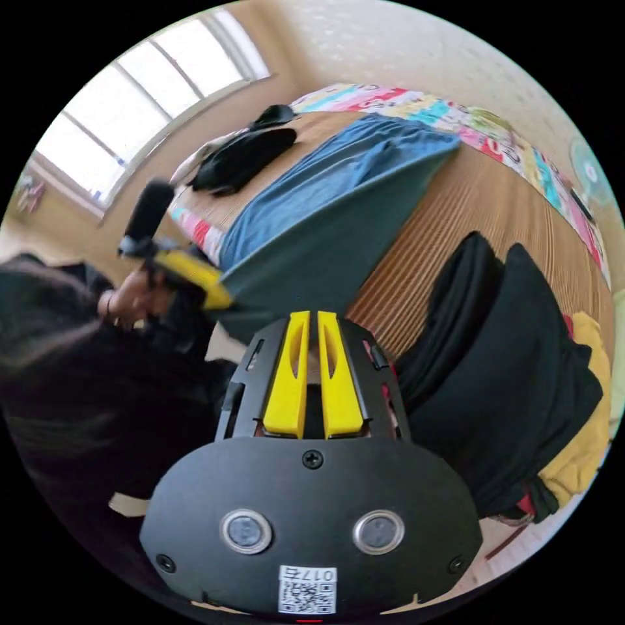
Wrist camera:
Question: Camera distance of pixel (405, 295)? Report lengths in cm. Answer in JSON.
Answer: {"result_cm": 29.1}

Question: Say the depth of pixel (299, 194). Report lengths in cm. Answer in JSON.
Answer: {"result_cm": 41.5}

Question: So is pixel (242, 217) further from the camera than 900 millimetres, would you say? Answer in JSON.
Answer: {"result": false}

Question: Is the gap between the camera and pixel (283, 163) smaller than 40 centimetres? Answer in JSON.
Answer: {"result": false}

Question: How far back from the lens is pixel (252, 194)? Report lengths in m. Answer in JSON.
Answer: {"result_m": 0.503}

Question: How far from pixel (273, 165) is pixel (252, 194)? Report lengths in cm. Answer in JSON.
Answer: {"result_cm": 17.3}

